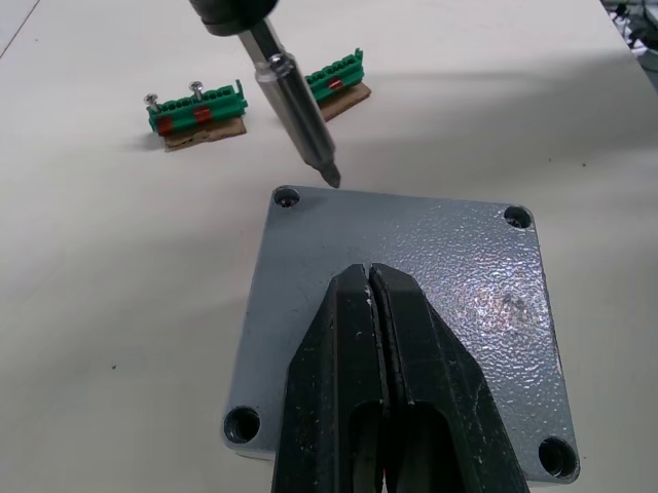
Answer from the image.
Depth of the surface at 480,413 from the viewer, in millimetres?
58 millimetres
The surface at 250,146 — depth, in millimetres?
194 millimetres
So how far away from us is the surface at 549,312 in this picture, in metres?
0.103 metres
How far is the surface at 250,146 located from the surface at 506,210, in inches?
4.9 inches
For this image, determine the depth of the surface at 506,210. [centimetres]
11.7 centimetres
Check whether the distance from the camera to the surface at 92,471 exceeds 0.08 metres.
yes
